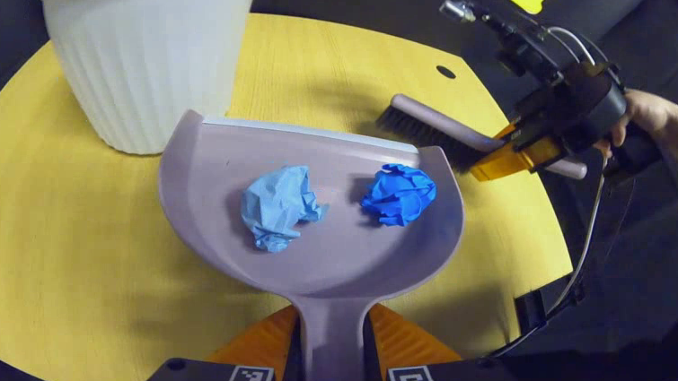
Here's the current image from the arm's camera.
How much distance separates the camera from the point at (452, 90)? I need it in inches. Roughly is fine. About 18 in.
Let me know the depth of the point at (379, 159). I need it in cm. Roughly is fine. About 19 cm.
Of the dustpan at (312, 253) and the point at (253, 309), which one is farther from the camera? The point at (253, 309).
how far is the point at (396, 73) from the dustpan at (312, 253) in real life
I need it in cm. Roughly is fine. About 39 cm.
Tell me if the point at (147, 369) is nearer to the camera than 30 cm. Yes.
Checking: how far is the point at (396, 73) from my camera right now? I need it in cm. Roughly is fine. About 42 cm.
